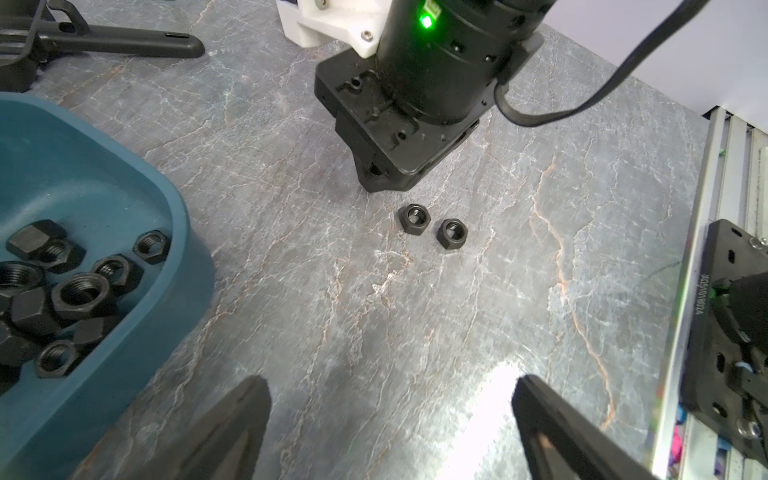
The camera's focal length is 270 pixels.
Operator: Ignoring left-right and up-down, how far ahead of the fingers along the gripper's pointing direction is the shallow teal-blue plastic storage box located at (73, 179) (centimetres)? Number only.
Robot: 11.7
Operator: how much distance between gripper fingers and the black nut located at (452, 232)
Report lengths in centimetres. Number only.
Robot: 14.7
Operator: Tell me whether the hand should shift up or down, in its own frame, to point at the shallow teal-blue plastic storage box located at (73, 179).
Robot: up
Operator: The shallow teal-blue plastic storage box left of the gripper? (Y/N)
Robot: Y.
